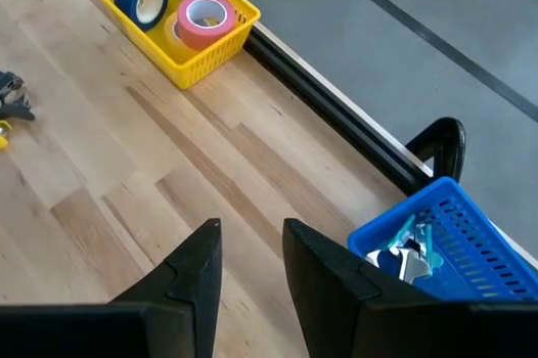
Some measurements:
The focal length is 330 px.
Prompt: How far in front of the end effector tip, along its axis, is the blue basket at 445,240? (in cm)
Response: 16.3 centimeters

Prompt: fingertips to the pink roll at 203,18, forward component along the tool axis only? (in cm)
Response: 28.2 centimeters

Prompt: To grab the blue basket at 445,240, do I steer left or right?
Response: right

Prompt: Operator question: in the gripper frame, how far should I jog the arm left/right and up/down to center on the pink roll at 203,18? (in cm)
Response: left: 3.4 centimeters and up: 8.7 centimeters

